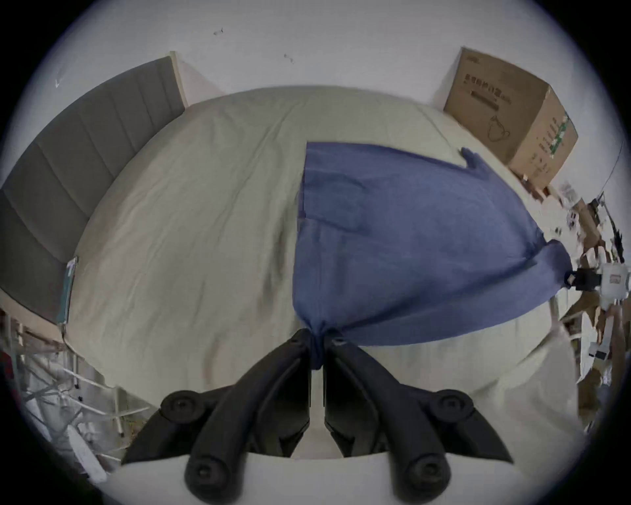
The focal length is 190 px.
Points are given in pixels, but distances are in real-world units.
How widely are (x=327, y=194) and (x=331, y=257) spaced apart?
0.350ft

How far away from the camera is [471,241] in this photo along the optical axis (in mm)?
220

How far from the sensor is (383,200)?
252 mm

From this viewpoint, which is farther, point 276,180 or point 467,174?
point 467,174

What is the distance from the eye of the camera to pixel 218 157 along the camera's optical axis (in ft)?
1.046

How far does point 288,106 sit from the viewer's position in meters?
0.479

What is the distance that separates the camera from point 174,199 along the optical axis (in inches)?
10.30

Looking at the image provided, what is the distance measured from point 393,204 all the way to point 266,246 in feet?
0.605

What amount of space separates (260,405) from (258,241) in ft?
0.636

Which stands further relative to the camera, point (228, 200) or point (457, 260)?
point (228, 200)

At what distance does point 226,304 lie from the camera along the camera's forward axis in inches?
7.19

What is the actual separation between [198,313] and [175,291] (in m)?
0.047

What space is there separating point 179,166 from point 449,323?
0.548 meters

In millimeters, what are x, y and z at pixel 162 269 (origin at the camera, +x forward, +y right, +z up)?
(198, -208, -22)

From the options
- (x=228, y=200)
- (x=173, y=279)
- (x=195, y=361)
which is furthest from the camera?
(x=228, y=200)

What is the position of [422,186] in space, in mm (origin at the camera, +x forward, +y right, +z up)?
(272, 182, 114)

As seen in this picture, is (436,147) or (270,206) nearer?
(270,206)

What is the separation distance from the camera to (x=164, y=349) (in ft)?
0.492

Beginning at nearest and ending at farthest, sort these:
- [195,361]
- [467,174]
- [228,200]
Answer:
[195,361] < [228,200] < [467,174]

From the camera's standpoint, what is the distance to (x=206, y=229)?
0.230 m

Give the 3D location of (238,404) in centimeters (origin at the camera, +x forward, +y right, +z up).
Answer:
(4.4, -2.5, -4.8)

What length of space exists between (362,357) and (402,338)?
0.116 metres

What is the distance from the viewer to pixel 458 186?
0.921 ft
